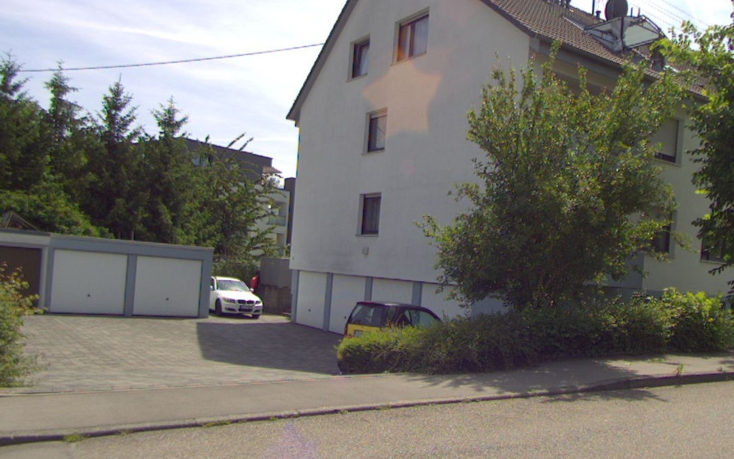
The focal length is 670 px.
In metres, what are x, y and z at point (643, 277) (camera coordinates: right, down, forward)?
(8.11, 1.38, 19.52)

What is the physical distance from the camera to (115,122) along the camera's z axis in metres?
30.7

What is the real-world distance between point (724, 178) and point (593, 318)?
6.98 m

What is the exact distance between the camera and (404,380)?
25.4 feet

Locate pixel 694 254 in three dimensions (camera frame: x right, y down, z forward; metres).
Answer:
(10.32, 0.77, 20.96)

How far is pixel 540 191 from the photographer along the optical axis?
30.8 feet

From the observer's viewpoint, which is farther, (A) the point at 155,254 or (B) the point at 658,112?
(A) the point at 155,254

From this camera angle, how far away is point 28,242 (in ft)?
69.7

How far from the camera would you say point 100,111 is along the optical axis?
3057 cm

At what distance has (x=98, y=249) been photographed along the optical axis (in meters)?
22.7

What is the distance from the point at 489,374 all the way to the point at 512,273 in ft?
10.8

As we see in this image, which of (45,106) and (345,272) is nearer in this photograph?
(345,272)

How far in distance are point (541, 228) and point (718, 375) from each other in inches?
137

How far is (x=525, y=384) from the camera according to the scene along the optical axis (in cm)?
786

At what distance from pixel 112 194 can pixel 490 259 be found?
2243 cm

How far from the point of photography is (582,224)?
10.3 meters

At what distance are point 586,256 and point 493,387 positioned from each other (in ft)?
12.6

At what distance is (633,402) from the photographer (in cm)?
719

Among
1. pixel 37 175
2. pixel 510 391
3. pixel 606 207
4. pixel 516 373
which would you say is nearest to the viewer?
pixel 510 391

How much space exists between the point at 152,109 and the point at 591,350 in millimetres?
26757

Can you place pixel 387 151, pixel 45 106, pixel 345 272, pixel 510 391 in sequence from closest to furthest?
pixel 510 391
pixel 387 151
pixel 345 272
pixel 45 106

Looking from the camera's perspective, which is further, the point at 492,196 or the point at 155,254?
the point at 155,254

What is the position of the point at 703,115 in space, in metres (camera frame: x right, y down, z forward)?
(7.96, -2.58, 15.90)
